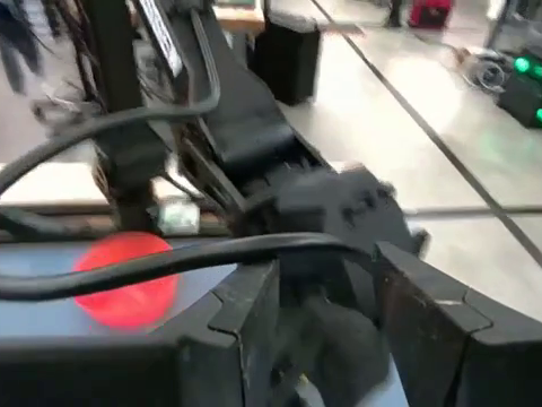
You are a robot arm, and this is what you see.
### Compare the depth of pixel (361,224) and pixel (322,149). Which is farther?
pixel (322,149)

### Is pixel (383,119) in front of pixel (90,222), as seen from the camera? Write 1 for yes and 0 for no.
0

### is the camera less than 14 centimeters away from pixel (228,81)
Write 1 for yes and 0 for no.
0

